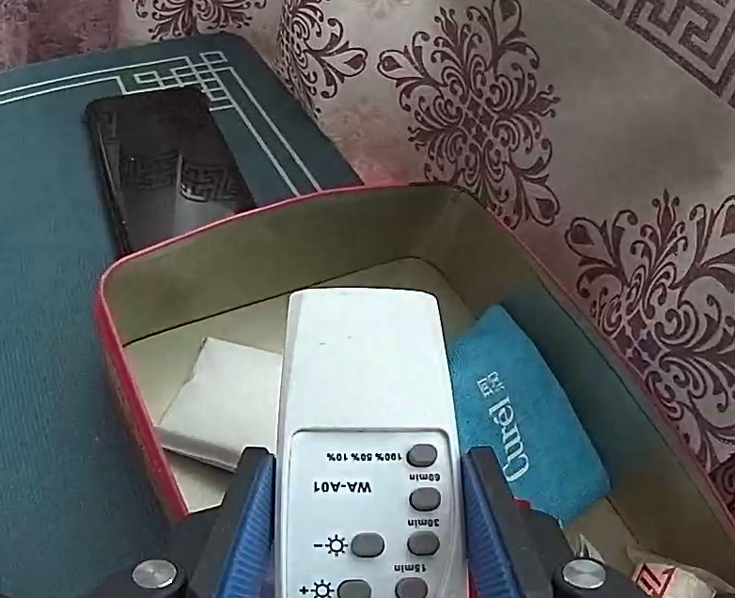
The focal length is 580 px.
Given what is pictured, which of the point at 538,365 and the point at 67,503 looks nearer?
the point at 67,503

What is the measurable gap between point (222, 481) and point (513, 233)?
0.164 m

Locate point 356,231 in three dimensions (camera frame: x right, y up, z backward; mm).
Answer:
(-5, 31, -265)

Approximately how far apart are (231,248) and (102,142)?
13.8 cm

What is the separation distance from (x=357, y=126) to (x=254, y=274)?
144 mm

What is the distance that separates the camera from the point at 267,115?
35.9cm

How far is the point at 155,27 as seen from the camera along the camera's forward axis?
38.1 centimetres

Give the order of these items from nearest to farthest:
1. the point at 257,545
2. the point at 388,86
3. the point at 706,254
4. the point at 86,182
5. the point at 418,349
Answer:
the point at 257,545, the point at 418,349, the point at 706,254, the point at 86,182, the point at 388,86

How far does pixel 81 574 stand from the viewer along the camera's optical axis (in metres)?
0.172

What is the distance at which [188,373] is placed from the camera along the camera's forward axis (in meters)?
0.231

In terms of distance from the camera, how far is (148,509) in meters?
0.195

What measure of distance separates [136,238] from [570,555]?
0.240 meters

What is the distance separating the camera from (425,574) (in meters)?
0.102

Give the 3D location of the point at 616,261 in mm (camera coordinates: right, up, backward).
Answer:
(112, 17, -244)

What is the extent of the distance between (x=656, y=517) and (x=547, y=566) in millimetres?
182

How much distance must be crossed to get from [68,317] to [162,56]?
23.2 cm

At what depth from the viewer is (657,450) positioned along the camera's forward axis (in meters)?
0.216

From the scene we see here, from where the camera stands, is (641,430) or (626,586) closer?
(626,586)

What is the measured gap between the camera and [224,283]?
0.239m

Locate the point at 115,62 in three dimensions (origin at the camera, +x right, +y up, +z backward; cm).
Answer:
(-17.9, 17.0, -36.0)

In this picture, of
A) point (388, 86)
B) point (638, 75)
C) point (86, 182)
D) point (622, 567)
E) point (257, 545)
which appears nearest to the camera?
point (257, 545)

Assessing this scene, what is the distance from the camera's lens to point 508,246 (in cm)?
25.9

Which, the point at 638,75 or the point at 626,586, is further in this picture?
the point at 638,75
